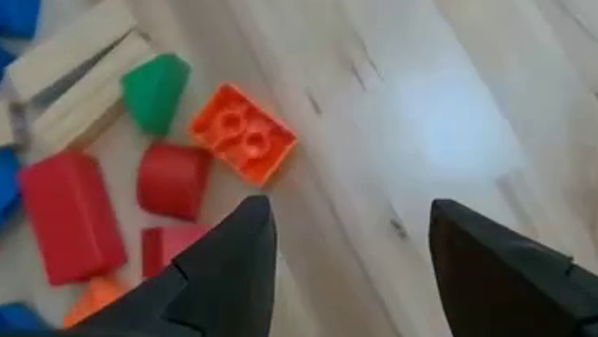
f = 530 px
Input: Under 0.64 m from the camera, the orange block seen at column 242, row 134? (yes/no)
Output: yes
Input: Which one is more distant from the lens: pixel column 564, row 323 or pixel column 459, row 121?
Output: pixel column 459, row 121
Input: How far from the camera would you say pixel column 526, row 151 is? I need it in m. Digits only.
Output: 0.259
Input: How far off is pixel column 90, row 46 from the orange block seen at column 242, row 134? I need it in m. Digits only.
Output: 0.101
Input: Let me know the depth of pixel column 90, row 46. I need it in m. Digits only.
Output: 0.285
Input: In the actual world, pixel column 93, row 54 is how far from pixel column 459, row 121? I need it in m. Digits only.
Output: 0.195
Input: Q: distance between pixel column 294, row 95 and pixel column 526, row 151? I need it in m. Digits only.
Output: 0.119
